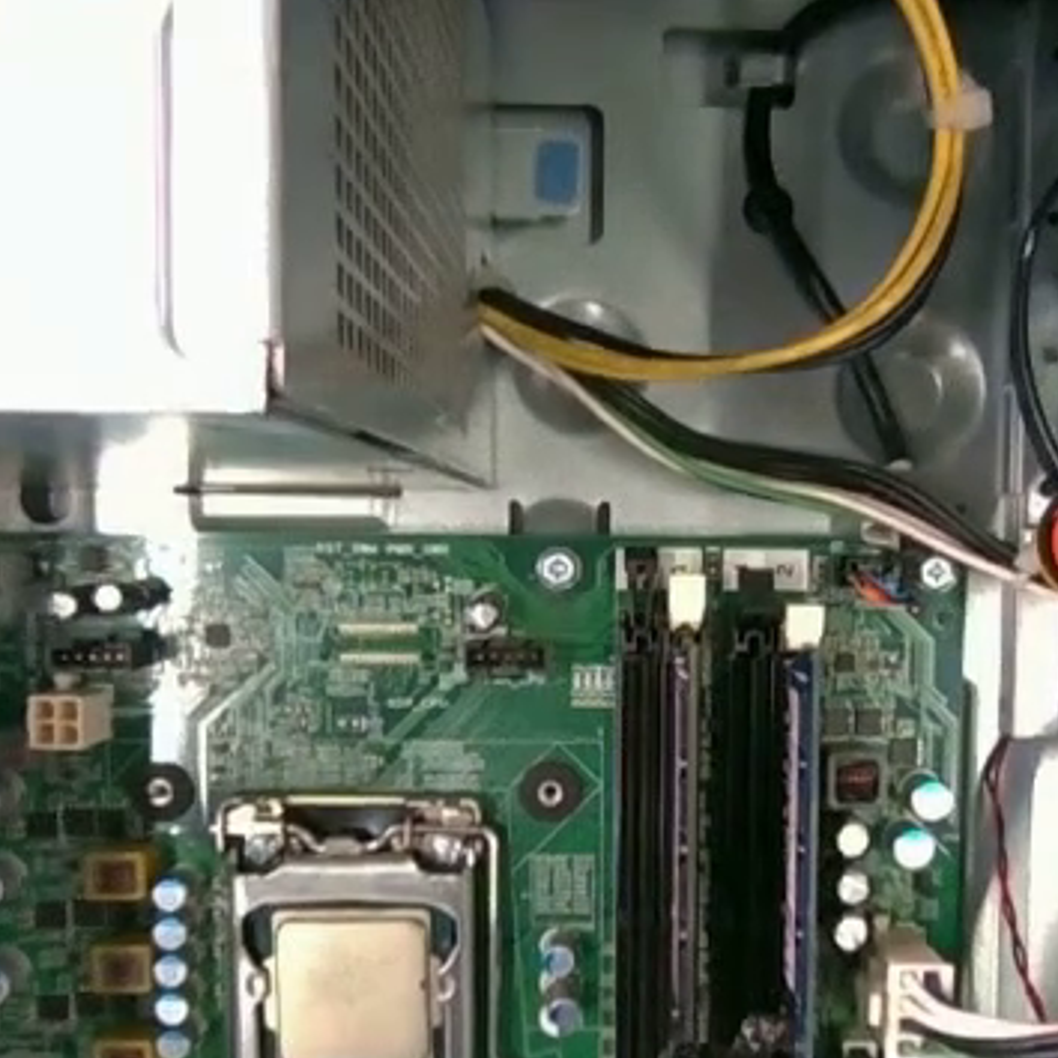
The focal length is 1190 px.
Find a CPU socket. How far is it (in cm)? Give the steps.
Location: (357, 889)
Opposite edges: (237, 965), (476, 965)
Size in the image = 476 - 237 = 239 px
True size ≈ 4.6 cm
Depth = focal length * true size / size in the image = 1190 * 4.6 / 239 = 22.9 cm
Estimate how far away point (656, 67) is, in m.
0.233
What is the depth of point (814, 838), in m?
0.208
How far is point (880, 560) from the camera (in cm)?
22.4
